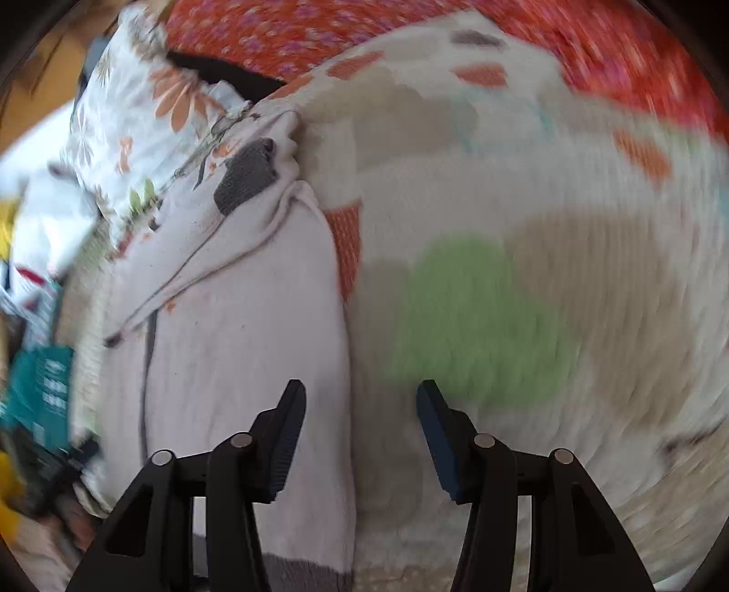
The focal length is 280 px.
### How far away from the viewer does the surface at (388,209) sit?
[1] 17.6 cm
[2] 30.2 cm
1

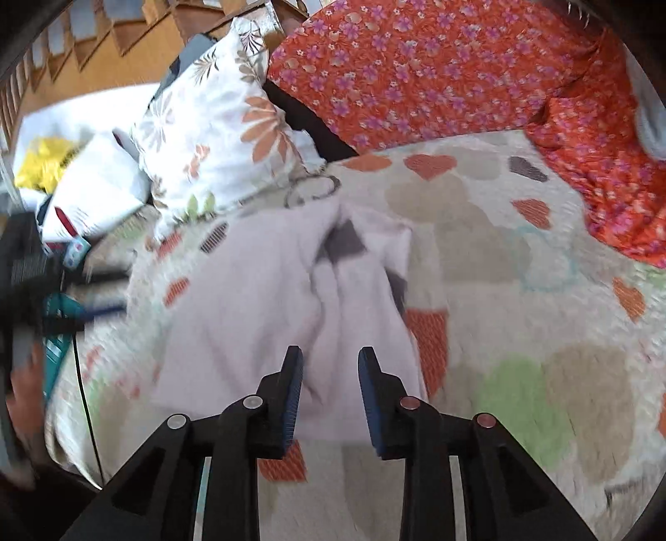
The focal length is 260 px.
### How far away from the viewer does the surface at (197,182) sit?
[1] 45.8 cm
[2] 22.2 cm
1

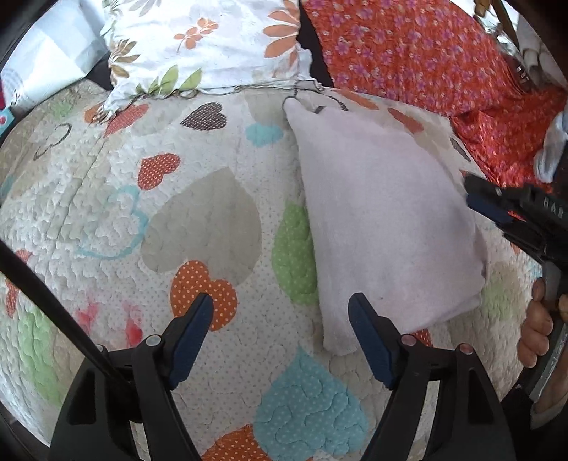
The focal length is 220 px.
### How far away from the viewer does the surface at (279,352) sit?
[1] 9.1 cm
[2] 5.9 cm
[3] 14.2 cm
3

